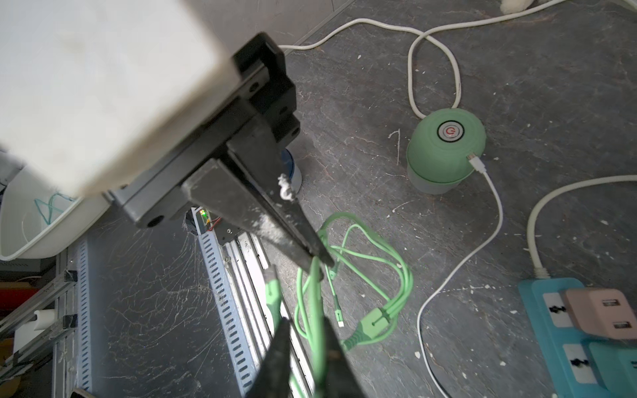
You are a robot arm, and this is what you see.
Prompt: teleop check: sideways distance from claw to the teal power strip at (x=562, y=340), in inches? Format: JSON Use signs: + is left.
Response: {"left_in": -11.2}

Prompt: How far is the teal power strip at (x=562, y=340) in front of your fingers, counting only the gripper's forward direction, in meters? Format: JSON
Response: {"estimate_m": 0.097}

